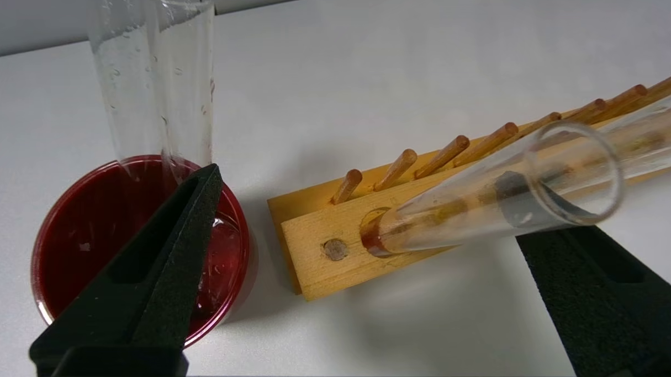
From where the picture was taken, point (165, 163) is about 14.9 centimeters away.
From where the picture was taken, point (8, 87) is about 24.1 centimeters away.
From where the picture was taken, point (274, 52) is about 27.1 centimeters away.
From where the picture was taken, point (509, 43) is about 29.6 centimeters away.
